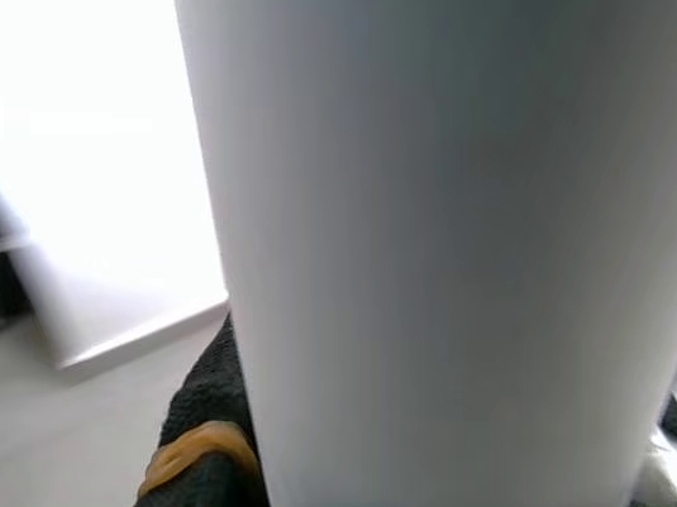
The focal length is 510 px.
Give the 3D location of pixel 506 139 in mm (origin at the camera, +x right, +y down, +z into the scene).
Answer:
(14, -10, 43)

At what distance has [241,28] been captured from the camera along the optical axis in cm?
4.5

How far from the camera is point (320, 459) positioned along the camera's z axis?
0.064 meters

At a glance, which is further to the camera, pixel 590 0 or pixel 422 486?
pixel 422 486

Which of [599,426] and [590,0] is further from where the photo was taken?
[599,426]

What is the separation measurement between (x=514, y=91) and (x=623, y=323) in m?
0.028

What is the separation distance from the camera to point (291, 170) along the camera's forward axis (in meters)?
0.049

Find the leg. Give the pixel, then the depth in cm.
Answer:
[456,226], 4.5 cm

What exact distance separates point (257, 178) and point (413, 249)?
0.018 m

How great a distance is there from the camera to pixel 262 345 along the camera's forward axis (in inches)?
2.49

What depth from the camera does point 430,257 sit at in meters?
0.046

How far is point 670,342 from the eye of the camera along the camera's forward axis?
56mm

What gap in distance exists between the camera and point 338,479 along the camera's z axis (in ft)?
0.208

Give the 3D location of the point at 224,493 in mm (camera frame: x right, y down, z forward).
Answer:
(-15, 31, 68)

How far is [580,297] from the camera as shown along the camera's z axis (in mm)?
49

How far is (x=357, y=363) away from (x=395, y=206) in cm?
1.8

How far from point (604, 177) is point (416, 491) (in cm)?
4.2
